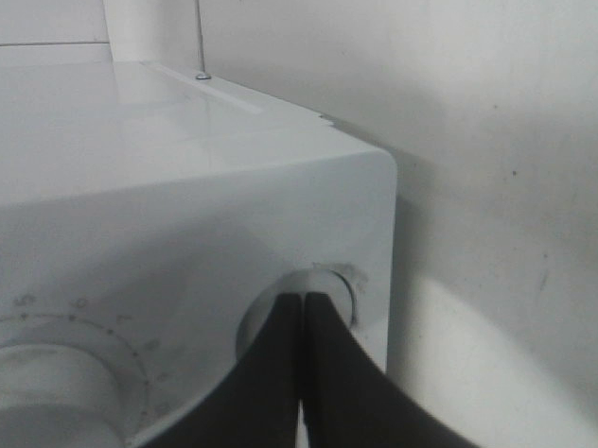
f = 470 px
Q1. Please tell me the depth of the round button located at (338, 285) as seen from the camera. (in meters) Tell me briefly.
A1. Depth: 0.124 m.

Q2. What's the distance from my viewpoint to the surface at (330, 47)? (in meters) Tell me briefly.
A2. 0.173 m or so.

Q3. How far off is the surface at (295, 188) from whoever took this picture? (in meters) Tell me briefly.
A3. Looks like 0.109 m.

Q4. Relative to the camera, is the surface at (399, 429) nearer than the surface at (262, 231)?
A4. Yes.

